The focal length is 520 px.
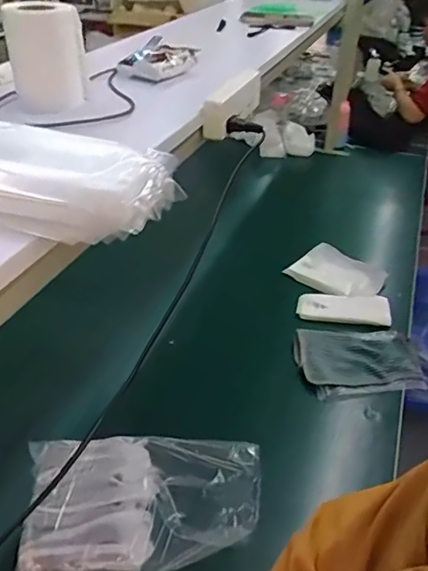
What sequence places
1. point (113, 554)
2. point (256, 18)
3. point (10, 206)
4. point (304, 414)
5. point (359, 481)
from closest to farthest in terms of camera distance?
point (10, 206) → point (113, 554) → point (359, 481) → point (304, 414) → point (256, 18)

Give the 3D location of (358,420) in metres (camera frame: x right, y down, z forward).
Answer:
(0.241, 0.227, 0.864)

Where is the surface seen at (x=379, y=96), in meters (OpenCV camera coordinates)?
(0.736, -0.839, 2.259)

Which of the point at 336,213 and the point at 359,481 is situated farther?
the point at 336,213

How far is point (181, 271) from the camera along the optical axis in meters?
1.46

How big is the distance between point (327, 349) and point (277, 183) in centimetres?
99.6

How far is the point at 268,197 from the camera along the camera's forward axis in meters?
1.87

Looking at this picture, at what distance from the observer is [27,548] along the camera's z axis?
62.3cm

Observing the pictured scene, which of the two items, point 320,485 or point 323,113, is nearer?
point 320,485

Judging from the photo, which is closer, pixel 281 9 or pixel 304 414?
pixel 304 414

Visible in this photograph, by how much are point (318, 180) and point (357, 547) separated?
1.66 m

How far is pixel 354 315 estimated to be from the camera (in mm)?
1066

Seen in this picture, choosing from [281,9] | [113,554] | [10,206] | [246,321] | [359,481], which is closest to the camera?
[10,206]

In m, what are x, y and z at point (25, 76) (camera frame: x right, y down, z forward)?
(-0.224, -0.248, 0.614)

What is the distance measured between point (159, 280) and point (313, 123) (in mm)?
1009

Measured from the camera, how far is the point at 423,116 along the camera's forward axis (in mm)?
1953

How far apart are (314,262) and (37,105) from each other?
73.6cm

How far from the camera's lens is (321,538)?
41.8cm

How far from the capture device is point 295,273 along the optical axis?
3.948 ft

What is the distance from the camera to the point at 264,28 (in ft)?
3.76

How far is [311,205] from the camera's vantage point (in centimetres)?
193.1

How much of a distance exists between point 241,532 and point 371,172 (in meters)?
1.54

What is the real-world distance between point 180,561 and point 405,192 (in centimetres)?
163.6
